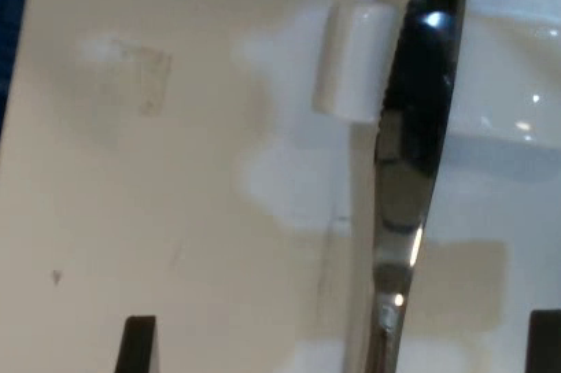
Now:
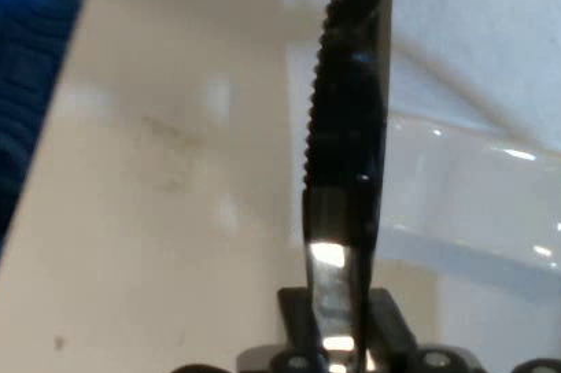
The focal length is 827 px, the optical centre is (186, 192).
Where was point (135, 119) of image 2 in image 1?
[105, 44]
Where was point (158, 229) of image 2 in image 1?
[141, 155]
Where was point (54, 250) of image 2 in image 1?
[39, 186]
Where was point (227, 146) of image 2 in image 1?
[201, 62]
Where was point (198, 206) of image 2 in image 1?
[178, 128]
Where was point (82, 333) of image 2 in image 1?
[78, 267]
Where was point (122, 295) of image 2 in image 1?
[113, 225]
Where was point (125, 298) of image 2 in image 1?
[116, 227]
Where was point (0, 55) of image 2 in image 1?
out of view
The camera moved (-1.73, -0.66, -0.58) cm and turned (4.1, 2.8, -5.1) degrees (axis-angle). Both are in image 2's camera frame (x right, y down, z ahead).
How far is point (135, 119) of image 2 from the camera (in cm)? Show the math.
In image 1: (105, 44)
Lens distortion: small
Without the rotation = (105, 44) rotated by (-4.1, -2.8, 5.1) degrees = (76, 95)
Shift in x = 76 - 135 = -59 px
Pixels from centre = 76 - 186 = -110 px
Depth = (focal length · move right - pixels from centre · move ahead) / shift = (827 · (-1.73) - (-110) · (-0.58)) / (-59) = (-1430.71 - 63.8) / (-59) = -1494.51 / (-59) = 25.3 cm
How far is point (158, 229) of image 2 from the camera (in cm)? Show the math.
In image 1: (141, 155)
Lens distortion: small
Without the rotation = (141, 155) rotated by (-4.1, -2.8, 5.1) degrees = (101, 208)
Shift in x = 101 - 158 = -57 px
Pixels from centre = 101 - 186 = -85 px
Depth = (focal length · move right - pixels from centre · move ahead) / shift = (827 · (-1.73) - (-85) · (-0.58)) / (-57) = (-1430.71 - 49.3) / (-57) = -1480.01 / (-57) = 26.0 cm
